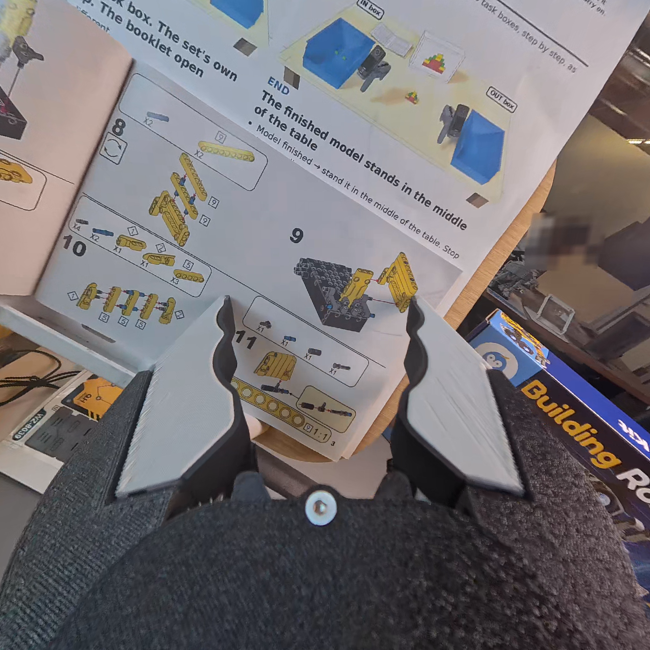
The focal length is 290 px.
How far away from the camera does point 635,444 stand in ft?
0.797

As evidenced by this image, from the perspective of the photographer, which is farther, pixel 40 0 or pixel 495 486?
pixel 40 0

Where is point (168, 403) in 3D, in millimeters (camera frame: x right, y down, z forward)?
(-42, 21, 76)

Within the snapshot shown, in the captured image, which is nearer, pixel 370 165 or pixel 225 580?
pixel 225 580

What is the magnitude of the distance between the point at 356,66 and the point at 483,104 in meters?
0.061

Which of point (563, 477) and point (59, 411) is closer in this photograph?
point (563, 477)

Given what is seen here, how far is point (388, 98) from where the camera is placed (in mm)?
131

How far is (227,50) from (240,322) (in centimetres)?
12.7

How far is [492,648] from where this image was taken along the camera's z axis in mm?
38

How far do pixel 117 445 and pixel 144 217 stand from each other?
0.389ft

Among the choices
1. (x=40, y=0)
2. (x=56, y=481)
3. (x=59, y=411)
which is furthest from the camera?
(x=59, y=411)

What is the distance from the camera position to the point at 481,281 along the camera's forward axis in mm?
142

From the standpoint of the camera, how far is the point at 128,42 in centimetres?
13.1

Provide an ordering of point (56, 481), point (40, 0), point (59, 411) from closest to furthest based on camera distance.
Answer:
point (56, 481), point (40, 0), point (59, 411)

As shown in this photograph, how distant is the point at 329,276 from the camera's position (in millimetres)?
143

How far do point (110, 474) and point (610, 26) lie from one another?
247 mm

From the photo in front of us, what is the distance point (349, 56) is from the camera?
0.129 meters

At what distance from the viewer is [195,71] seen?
0.435ft

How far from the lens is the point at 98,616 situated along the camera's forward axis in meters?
0.040

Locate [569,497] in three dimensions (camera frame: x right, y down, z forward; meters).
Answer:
(0.049, 0.034, 0.058)

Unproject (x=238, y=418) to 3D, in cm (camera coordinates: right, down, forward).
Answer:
(-2.2, 2.3, 7.2)

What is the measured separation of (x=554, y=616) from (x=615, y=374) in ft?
6.283
